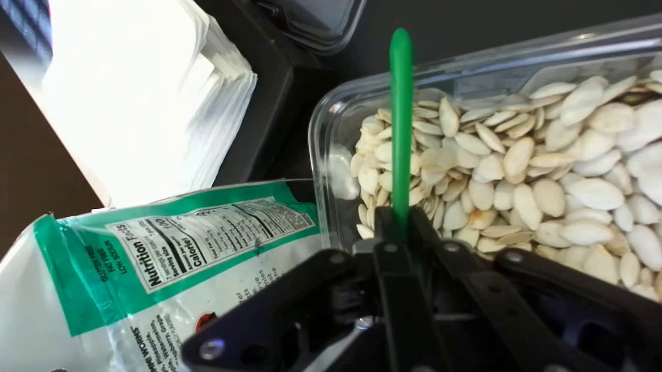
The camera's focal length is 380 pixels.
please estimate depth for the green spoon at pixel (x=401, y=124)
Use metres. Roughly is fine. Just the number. 0.15
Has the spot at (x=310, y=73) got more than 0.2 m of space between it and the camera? yes
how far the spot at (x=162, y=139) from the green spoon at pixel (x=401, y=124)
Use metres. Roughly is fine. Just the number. 0.19
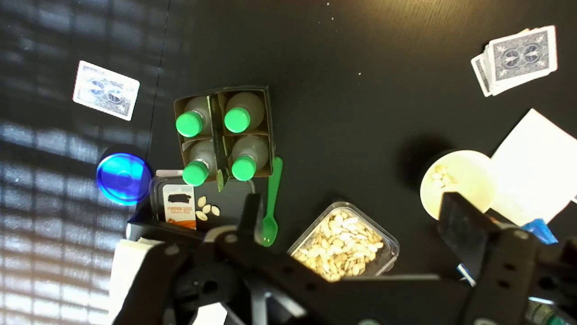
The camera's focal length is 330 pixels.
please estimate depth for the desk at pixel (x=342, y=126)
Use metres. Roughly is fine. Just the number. 0.52
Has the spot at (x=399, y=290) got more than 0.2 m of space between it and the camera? no
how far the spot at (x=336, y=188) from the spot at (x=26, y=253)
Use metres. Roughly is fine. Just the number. 0.56
